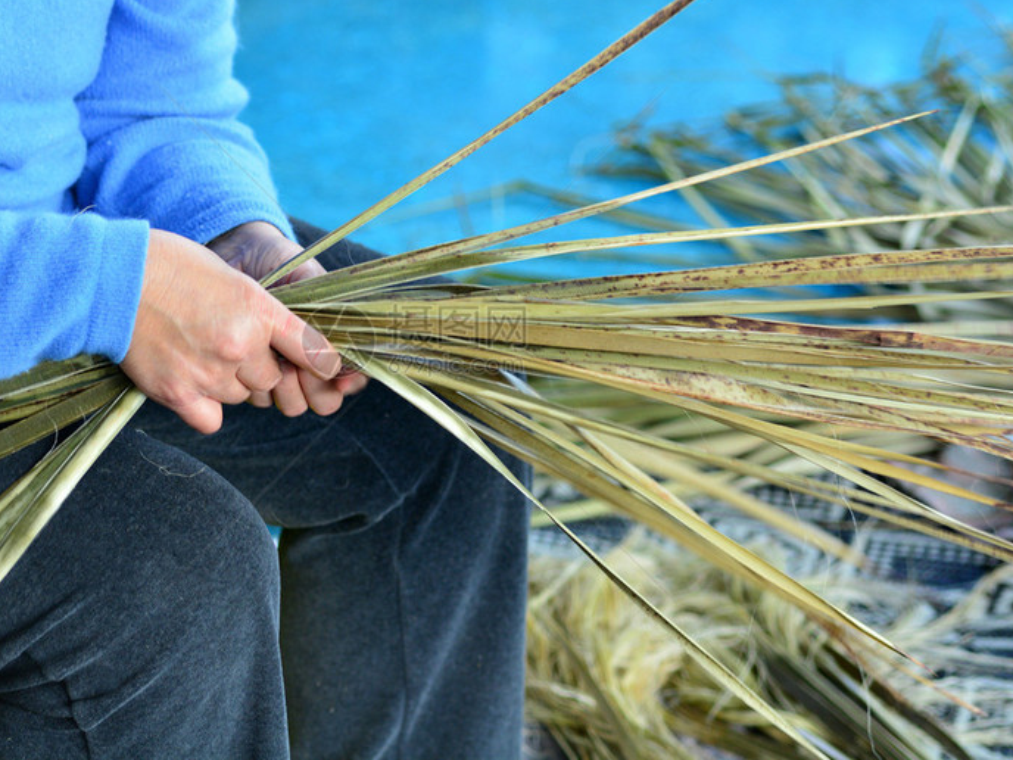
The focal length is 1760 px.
In this picture, how far from the camera is the sweater cuff seen at <118, 287>? Seen from the camera, the sweater cuff seen at <118, 287> lies at a depth of 108.7 centimeters.
What is the longest dimension of the sweater cuff seen at <118, 287>? Physically, the sweater cuff seen at <118, 287> is about 8.5 centimeters in length.
